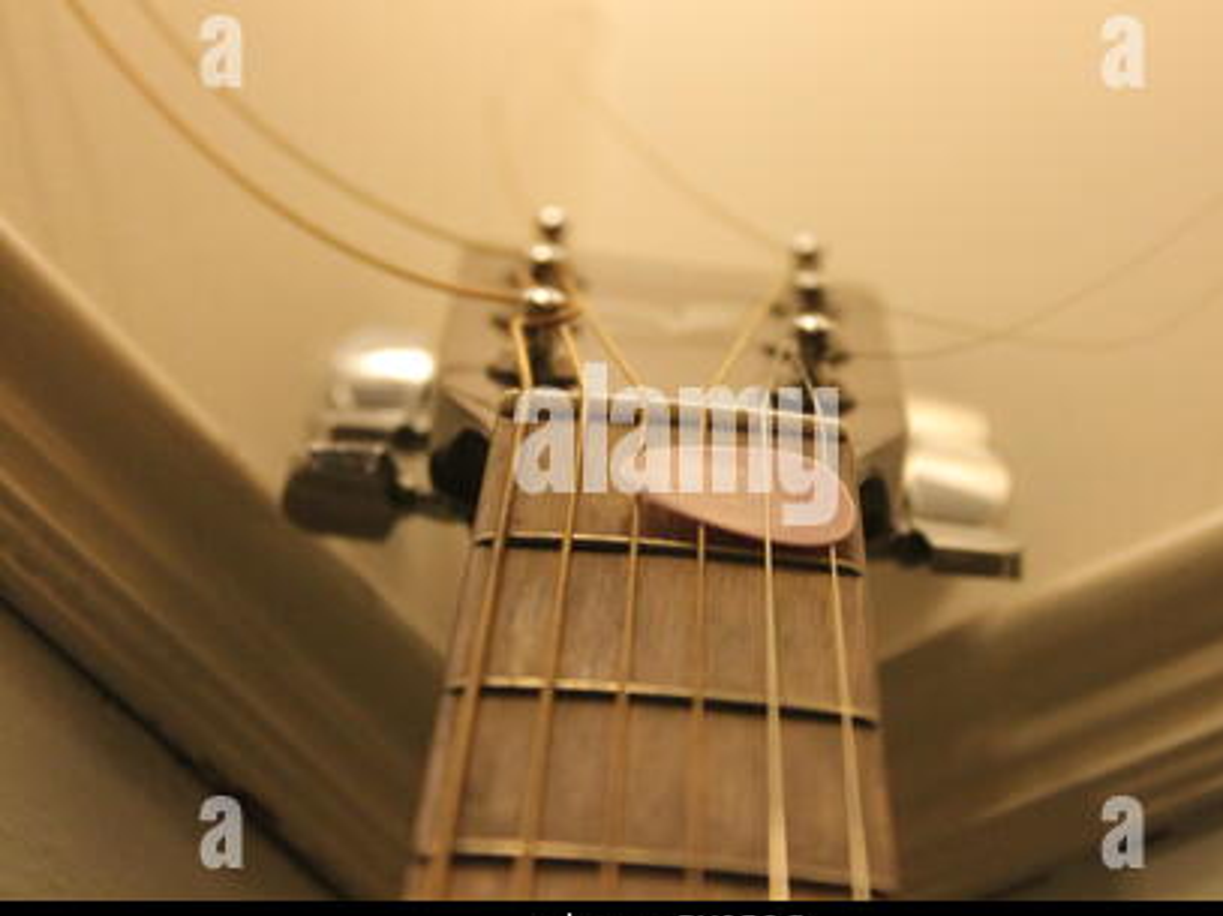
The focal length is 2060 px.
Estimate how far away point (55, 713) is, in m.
0.284
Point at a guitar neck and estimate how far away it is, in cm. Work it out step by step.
Pixel: (650, 707)
Opposite edges: (452, 653), (878, 773)
Size in pixels = √((878 - 452)² + (773 - 653)²) = 443 px
Physical size ≈ 5.0 cm
Depth = focal length × physical size / size in pixels = 2060 × 5.0 / 443 = 23.3 cm
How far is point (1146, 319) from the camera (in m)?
0.368
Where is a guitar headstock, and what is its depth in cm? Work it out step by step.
Pixel: (662, 346)
Opposite edges: (338, 376), (975, 418)
Size in pixels = √((975 - 338)² + (418 - 376)²) = 638 px
Physical size ≈ 9.8 cm
Depth = focal length × physical size / size in pixels = 2060 × 9.8 / 638 = 31.6 cm
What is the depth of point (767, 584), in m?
0.249
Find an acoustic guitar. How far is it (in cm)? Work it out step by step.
Pixel: (647, 590)
Opposite edges: (557, 211), (683, 896)
Size in pixels = √((683 - 557)² + (896 - 211)²) = 696 px
Physical size ≈ 8.3 cm
Depth = focal length × physical size / size in pixels = 2060 × 8.3 / 696 = 24.6 cm
